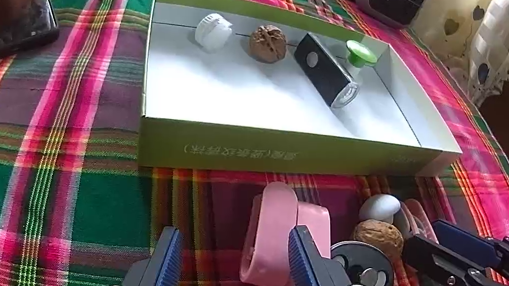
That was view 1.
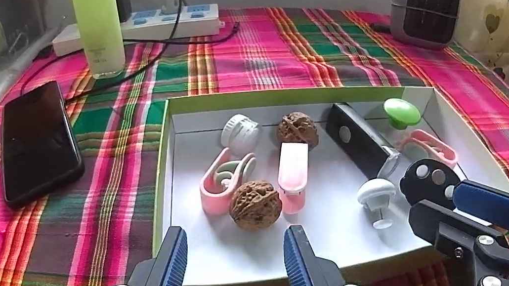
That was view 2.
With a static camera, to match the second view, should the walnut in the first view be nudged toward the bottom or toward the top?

toward the bottom

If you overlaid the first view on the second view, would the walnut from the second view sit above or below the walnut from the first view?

below

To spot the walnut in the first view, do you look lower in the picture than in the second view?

no

